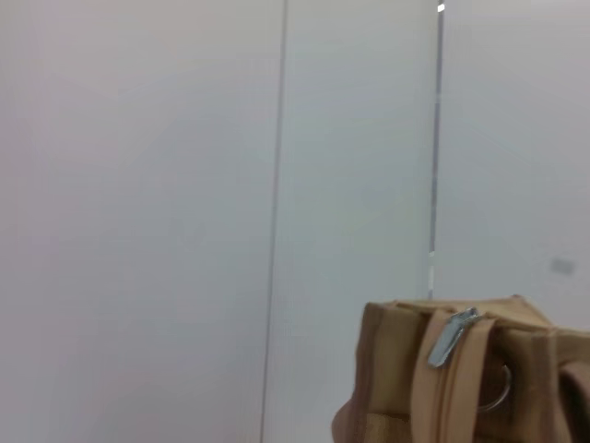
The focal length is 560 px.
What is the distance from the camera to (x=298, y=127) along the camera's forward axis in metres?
0.644

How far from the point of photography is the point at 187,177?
0.522m

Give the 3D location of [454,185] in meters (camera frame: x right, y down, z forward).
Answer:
(0.267, -0.062, 0.913)

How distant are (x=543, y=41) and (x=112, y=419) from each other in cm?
76.0

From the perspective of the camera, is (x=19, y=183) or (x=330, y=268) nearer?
(x=19, y=183)

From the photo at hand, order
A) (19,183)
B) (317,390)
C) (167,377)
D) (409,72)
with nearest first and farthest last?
(19,183) < (167,377) < (317,390) < (409,72)

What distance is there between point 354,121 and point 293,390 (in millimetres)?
348

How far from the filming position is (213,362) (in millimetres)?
564

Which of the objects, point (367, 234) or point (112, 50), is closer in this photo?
point (112, 50)

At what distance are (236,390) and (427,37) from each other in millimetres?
615

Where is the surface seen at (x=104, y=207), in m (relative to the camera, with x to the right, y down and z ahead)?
(-0.150, -0.014, 0.461)

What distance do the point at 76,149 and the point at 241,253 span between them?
0.204 m

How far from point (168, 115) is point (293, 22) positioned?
21.4 cm

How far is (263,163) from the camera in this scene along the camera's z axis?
60.1cm

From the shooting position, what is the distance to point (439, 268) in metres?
0.927

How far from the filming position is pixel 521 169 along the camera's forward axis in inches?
33.51

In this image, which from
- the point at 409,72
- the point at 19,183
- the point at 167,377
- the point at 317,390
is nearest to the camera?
the point at 19,183

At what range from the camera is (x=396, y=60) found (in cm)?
81.6

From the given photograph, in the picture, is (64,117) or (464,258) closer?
(64,117)

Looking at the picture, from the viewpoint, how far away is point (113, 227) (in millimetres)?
468

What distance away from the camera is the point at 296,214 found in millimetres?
649

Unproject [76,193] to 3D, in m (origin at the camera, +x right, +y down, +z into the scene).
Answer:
(-0.167, -0.024, 0.443)

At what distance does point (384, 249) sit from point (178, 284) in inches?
14.93
